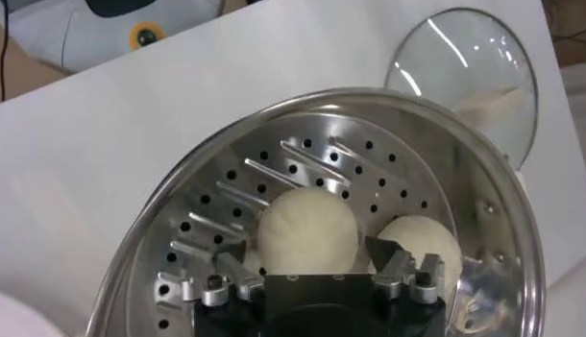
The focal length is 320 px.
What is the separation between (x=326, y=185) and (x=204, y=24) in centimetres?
23.9

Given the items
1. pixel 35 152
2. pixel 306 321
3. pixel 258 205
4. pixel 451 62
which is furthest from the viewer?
pixel 451 62

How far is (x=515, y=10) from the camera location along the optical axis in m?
0.475

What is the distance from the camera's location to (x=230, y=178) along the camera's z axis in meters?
0.245

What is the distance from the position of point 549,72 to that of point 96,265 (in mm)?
688

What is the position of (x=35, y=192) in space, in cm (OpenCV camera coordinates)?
(-26.1, 2.4, 32.0)

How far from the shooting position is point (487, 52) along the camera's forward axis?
1.525ft

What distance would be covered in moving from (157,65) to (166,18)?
55.1 centimetres

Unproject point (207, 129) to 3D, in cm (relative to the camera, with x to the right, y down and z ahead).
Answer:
(-9.7, -4.5, 36.3)

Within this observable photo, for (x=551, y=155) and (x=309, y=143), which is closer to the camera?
(x=309, y=143)

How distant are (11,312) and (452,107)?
568 millimetres

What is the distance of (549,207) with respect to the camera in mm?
509

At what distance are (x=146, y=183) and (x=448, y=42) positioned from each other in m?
0.436

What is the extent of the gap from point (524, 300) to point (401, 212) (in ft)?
0.362

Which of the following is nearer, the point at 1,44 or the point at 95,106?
the point at 95,106

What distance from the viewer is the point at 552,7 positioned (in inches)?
57.54

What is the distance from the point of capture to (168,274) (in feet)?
0.780

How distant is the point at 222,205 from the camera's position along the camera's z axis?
243 mm

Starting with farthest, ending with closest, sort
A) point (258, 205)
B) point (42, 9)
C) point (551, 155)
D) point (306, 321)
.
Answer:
point (42, 9) > point (551, 155) > point (258, 205) > point (306, 321)

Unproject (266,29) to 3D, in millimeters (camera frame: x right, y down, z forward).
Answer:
(-31, -164, 376)

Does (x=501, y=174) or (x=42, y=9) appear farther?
(x=42, y=9)

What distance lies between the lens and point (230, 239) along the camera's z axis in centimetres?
24.5

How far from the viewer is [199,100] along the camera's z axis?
0.359m
